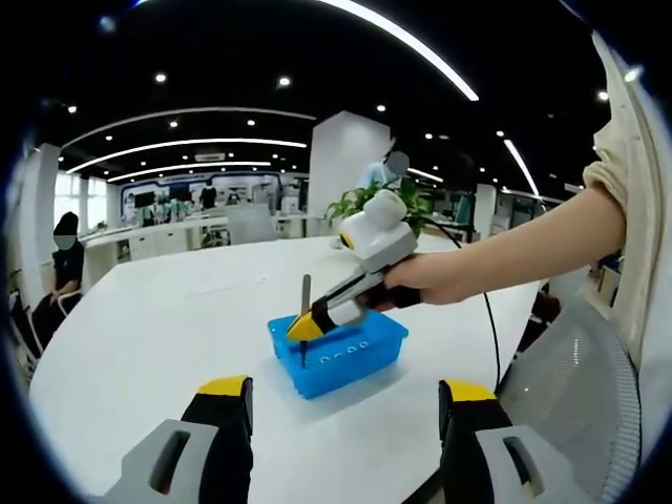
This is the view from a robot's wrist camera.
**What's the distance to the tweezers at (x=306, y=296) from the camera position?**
I'd say 26.0cm.

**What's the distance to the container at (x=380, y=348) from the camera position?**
I'd say 27.3cm.

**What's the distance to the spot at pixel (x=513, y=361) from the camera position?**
I'd say 28.8cm.

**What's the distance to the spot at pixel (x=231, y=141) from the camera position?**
I'd say 377.4cm.

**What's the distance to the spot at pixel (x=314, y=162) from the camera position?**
I'd say 358.1cm.

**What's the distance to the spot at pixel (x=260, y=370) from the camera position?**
I'd say 27.1cm.

